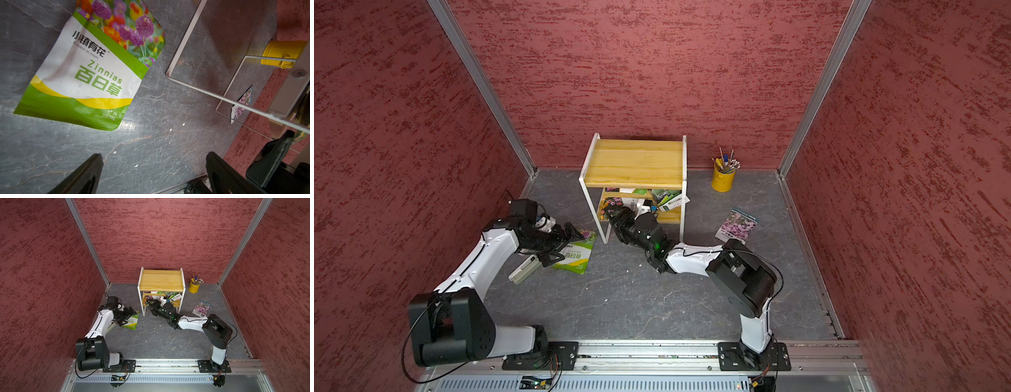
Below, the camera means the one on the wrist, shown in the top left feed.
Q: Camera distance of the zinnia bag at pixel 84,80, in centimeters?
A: Approx. 13.7cm
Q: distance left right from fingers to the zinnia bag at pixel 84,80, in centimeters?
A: Left 8.8cm
